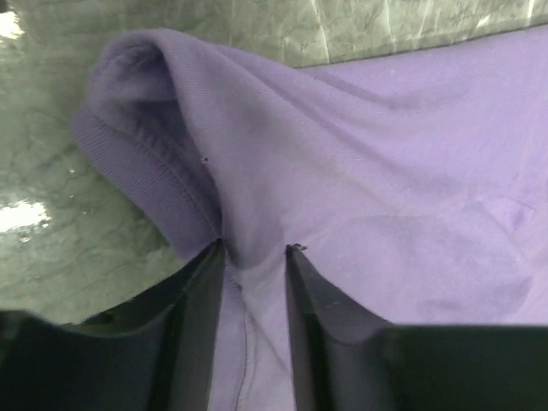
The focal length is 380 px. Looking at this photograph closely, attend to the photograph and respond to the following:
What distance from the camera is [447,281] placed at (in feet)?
0.793

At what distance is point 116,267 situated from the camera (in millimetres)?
151

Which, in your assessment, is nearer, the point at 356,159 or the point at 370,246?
the point at 356,159

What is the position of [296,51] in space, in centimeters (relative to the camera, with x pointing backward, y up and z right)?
(-14.7, 6.0, 0.9)

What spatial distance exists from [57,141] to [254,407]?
18.0 cm

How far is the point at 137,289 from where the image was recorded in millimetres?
159

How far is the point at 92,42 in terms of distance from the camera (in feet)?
0.381

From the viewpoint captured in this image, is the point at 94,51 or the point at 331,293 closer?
the point at 331,293

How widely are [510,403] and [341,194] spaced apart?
0.152 meters

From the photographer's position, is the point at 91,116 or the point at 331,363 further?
the point at 91,116

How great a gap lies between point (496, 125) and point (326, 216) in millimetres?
116

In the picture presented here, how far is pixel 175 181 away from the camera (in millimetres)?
146

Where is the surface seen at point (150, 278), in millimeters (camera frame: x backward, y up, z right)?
(-160, -31, -53)

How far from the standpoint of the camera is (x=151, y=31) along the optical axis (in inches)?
4.56

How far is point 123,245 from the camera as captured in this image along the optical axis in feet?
0.486

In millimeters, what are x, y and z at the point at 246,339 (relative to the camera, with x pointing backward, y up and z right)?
(-197, -71, -14)

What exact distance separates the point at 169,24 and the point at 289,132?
59mm

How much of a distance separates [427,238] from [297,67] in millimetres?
130

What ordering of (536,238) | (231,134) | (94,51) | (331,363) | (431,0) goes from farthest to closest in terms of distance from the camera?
(536,238) → (431,0) → (231,134) → (94,51) → (331,363)

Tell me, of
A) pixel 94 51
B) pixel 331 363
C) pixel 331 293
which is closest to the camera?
pixel 331 363

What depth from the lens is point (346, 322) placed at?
7.6 cm

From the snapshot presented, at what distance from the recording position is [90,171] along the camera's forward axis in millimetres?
131

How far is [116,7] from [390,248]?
0.566ft
